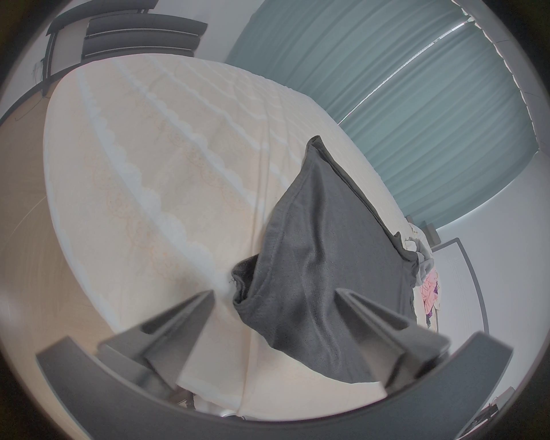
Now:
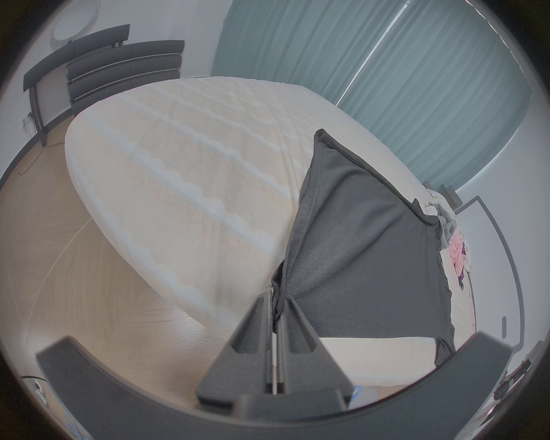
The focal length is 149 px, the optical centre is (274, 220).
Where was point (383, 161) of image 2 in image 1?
[372, 187]
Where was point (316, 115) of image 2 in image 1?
[314, 125]
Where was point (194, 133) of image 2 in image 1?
[165, 109]
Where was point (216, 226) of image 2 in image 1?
[143, 226]
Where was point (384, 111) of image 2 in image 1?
[383, 139]
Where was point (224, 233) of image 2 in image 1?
[150, 238]
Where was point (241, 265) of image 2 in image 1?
[162, 285]
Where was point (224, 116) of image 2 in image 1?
[209, 99]
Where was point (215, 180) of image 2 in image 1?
[163, 168]
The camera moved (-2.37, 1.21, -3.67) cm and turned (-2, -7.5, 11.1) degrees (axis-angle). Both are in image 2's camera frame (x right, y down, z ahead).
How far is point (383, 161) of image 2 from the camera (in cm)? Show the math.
Same point in image 1: (372, 187)
Lens distortion: too large to triangulate
Estimated depth ≈ 54.9 cm
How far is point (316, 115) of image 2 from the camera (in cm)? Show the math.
Same point in image 1: (314, 125)
Lens distortion: too large to triangulate
Estimated depth ≈ 48.7 cm
